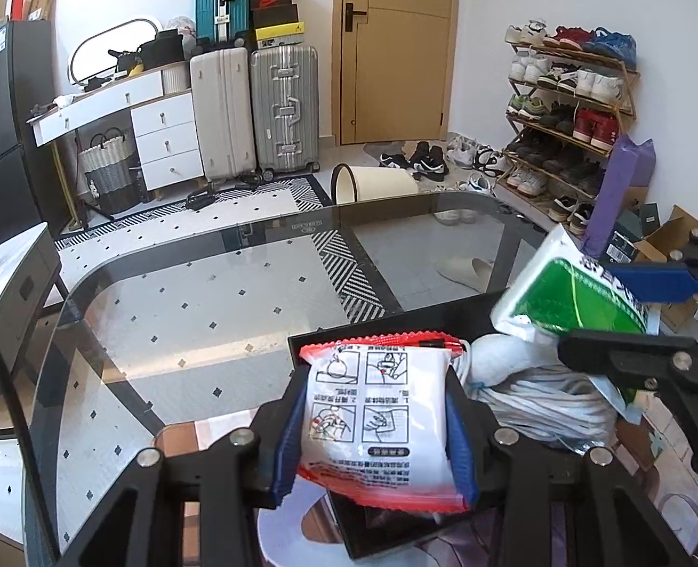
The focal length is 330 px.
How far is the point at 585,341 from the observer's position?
0.093 meters

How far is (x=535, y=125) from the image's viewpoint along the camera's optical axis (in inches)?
51.20

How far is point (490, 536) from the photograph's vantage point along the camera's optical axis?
139 mm

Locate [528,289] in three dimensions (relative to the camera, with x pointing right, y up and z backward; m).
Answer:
(0.071, -0.002, -0.117)

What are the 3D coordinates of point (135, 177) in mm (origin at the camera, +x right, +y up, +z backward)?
(-1214, 597, -1494)

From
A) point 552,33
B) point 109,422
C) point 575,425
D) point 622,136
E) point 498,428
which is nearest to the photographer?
point 498,428

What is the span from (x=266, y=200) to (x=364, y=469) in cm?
154.9

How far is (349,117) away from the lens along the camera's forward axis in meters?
2.114

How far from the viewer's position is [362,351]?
0.113 metres

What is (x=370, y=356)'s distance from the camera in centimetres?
11.1

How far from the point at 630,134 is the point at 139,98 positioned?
2.349 meters

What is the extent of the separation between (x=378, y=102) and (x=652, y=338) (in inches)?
95.21

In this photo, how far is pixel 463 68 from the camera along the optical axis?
1956 mm

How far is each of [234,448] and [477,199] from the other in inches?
21.39

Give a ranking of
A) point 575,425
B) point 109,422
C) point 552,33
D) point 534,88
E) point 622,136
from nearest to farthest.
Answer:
point 575,425, point 109,422, point 622,136, point 552,33, point 534,88

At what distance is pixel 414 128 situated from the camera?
231.4 centimetres

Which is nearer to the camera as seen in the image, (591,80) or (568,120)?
(591,80)

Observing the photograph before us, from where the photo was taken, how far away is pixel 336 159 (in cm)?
197.9

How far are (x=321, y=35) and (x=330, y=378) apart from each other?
2273mm

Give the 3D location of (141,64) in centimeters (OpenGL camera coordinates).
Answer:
(-107.4, 109.6, -112.3)

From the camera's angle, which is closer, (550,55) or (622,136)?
(622,136)

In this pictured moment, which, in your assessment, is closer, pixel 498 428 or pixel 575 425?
pixel 498 428

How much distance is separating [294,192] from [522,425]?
1.567 meters
